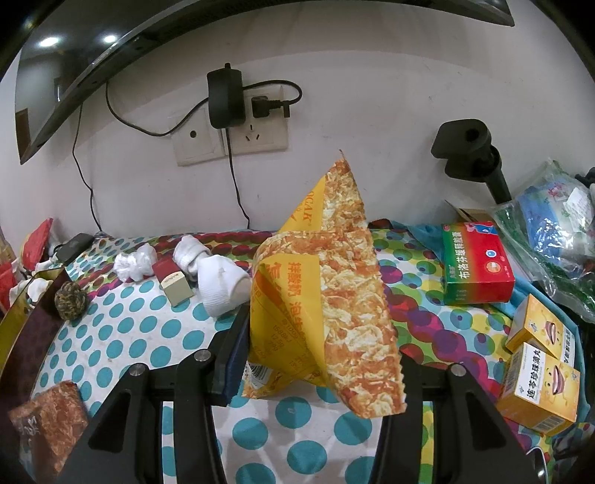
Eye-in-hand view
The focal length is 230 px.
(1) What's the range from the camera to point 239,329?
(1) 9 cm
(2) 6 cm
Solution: 1
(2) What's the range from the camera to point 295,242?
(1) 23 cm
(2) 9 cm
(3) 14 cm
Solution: 2
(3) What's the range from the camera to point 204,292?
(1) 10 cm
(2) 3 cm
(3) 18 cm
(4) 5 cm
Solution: 3
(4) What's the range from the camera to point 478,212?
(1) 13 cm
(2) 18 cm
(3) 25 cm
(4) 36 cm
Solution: 3
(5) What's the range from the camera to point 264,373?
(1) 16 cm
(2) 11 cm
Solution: 2
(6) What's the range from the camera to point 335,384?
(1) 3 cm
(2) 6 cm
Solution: 2
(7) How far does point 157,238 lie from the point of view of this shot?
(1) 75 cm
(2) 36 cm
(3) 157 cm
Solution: 2
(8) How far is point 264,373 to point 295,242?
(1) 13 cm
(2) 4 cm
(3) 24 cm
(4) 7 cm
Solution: 4
